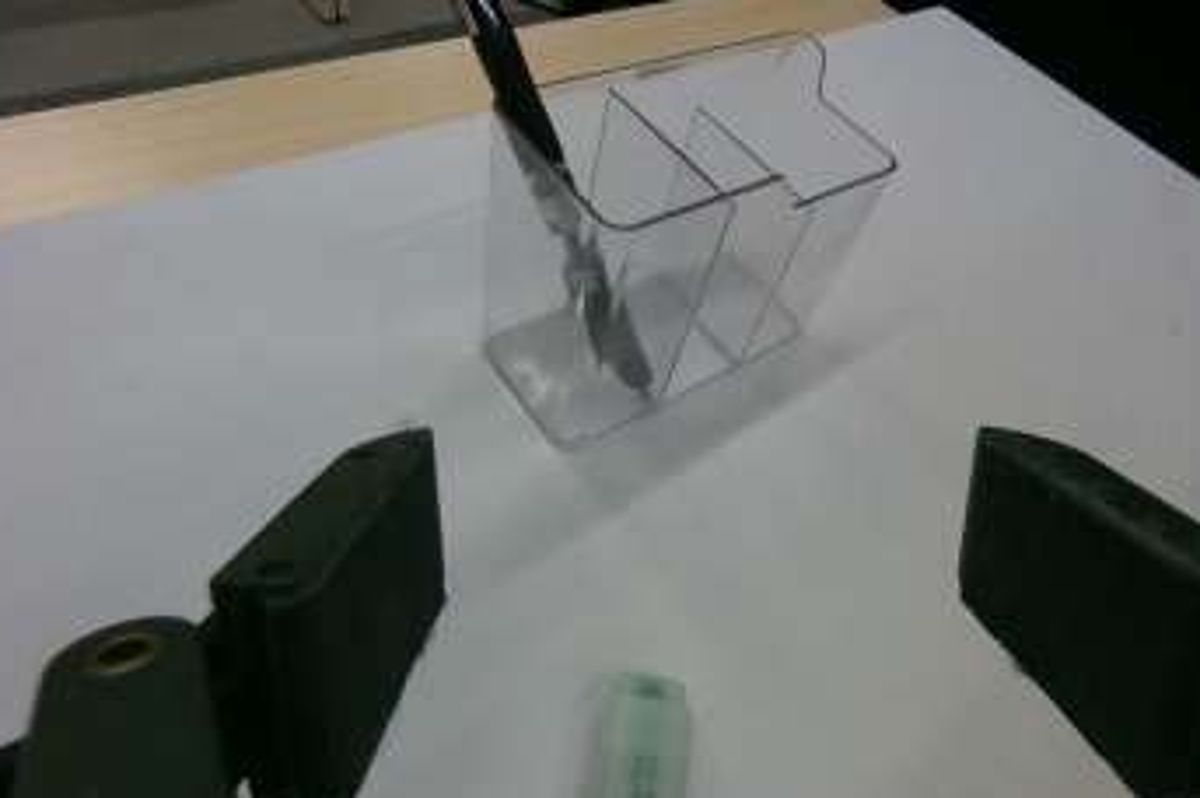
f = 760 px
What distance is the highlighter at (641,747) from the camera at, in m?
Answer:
~0.200 m
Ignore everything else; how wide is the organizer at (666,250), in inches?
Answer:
~5.6 in
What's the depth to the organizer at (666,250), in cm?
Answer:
~20.5 cm
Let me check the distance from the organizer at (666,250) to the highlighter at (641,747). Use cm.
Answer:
~13.2 cm
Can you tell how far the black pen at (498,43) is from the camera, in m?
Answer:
~0.193 m
